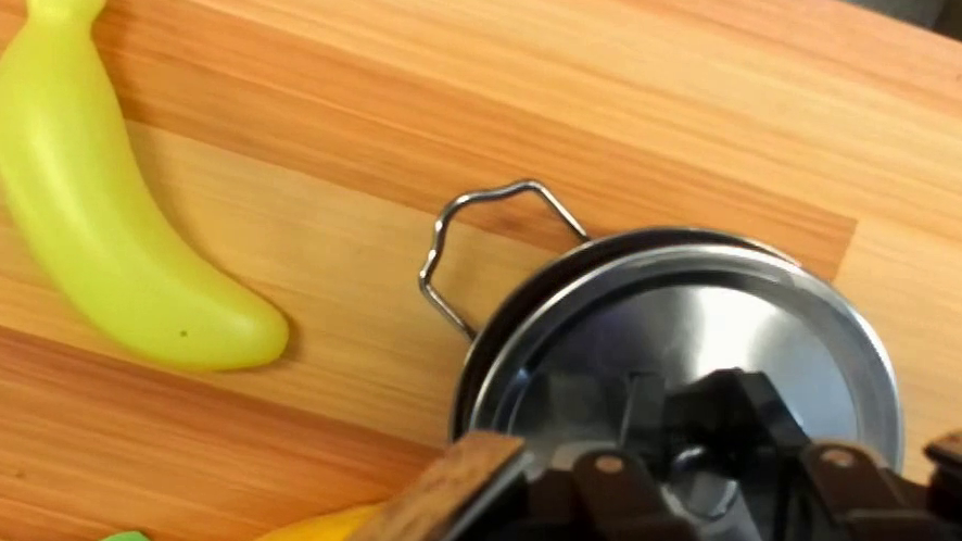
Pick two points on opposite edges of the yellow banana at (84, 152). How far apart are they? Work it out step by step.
Actual span ≈ 8.3 cm
Edges: (18, 32), (204, 369)
Span in the image = sqrt((204 - 18)^2 + (369 - 32)^2) = 385 px
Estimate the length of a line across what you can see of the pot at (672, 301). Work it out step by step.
Actual span ≈ 10.2 cm
Edges: (448, 318), (871, 328)
Span in the image = sqrt((871 - 448)^2 + (328 - 318)^2) = 423 px
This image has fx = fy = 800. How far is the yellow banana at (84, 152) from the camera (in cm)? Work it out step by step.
Depth = focal length * actual span / span in the image = 800 * 8.3 / 385 = 17.2 cm
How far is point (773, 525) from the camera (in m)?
0.126
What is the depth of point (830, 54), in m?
0.192
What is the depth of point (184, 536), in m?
0.219
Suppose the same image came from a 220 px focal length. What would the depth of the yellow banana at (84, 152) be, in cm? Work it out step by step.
Depth = focal length * actual span / span in the image = 220 * 8.3 / 385 = 4.7 cm
